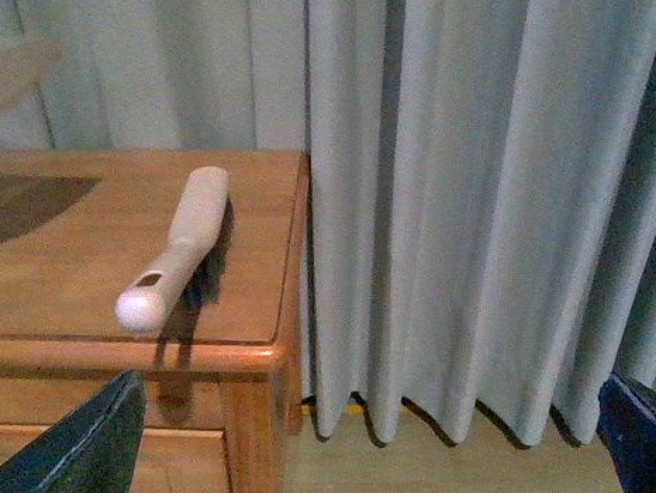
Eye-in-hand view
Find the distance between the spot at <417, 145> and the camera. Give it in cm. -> 70.0
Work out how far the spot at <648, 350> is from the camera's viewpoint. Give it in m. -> 0.819
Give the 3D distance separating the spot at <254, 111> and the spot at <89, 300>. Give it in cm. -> 36.8
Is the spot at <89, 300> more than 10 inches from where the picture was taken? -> Yep.
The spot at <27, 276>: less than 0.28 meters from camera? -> Nope.
